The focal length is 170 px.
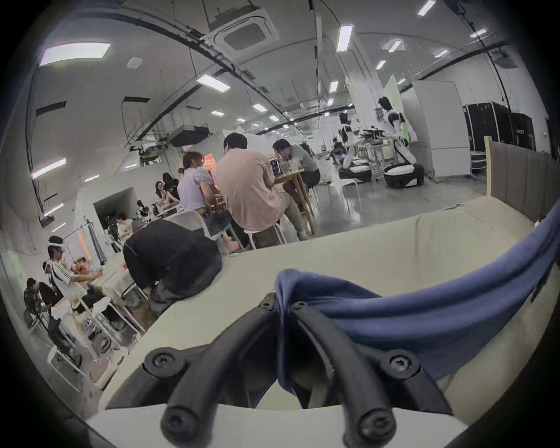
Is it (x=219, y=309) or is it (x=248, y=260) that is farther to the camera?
(x=248, y=260)

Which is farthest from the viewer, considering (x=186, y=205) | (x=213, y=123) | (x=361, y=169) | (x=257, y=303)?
(x=213, y=123)

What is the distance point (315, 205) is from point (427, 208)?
5.873 feet

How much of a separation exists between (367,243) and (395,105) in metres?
3.641

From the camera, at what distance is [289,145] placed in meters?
2.134

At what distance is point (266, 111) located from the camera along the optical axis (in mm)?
6511

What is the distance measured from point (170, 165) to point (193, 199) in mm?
6523

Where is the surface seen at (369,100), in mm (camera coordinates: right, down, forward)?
(2790, -3886, 3752)

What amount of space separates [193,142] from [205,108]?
61.25 inches

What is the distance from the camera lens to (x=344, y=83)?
440.0 cm

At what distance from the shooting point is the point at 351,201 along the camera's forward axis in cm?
248.5

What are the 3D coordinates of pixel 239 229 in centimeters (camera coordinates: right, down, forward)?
(-43.8, 5.5, 173.3)

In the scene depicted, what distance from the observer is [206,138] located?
19.132 feet

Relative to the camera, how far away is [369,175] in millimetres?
3054

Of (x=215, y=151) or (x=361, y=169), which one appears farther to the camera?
(x=215, y=151)

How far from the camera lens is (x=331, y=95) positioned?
5541mm

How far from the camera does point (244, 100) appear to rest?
5.650 metres

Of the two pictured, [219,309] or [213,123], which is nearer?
[219,309]

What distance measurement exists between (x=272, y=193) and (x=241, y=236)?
0.705 m

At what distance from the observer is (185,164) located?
4.489 feet

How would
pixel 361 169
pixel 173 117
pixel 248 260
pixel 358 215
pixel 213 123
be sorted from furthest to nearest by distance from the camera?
pixel 213 123, pixel 173 117, pixel 361 169, pixel 358 215, pixel 248 260

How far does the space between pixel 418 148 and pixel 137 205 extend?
816.5cm

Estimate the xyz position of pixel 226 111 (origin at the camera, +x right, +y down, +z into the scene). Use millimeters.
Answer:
(-2330, -4891, 5857)
